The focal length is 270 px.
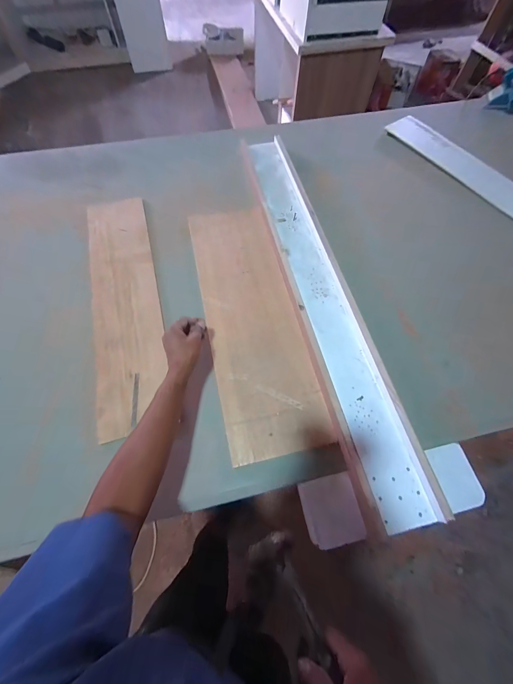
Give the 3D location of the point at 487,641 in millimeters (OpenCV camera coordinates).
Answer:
(917, 1193, 1088)

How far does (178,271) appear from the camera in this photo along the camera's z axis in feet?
2.555

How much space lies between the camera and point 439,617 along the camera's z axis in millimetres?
1128

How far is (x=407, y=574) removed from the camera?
119.7 centimetres

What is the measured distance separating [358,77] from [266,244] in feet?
6.566

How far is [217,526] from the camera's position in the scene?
2.973ft

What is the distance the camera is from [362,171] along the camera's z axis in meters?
1.046

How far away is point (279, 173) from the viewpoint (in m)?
0.939

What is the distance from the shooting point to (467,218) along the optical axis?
3.029 ft

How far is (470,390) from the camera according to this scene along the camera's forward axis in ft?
2.286

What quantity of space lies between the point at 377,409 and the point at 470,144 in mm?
1491

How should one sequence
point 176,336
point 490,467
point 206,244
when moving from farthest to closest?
point 490,467 → point 206,244 → point 176,336

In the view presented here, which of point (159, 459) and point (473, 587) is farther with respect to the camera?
point (473, 587)

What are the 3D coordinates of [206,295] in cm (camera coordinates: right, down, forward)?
(-13.4, -12.4, 72.6)

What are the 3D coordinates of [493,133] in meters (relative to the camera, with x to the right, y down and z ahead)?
(1.067, -0.938, 1.232)

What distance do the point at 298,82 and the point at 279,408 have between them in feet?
7.255

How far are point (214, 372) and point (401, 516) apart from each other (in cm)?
46.7

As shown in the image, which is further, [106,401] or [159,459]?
[106,401]

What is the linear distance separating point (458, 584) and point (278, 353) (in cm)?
134.5

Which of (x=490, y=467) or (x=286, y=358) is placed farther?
(x=490, y=467)

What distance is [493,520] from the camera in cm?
126.8

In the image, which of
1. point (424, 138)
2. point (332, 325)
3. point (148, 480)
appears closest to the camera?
point (148, 480)

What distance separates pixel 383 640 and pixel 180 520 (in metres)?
1.002
